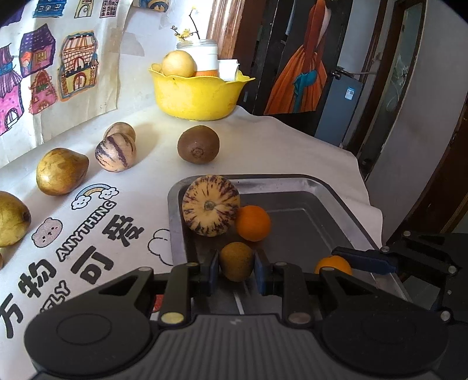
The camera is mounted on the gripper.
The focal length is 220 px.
> For this image, determine the depth of the small orange at pixel (252, 221). Use cm.
18.5
> The small orange at pixel (252, 221): how wide? Use cm.
3.1
> Kindly provide the distance between the metal tray at pixel (312, 222) and the striped melon at pixel (116, 153). Use cm.
23.4
> Find the distance between the striped melon at pixel (116, 153) and the camera. Use cm.
21.2
> the yellow bowl at pixel (195, 98) vs the metal tray at pixel (312, 222), which is further away
yellow bowl
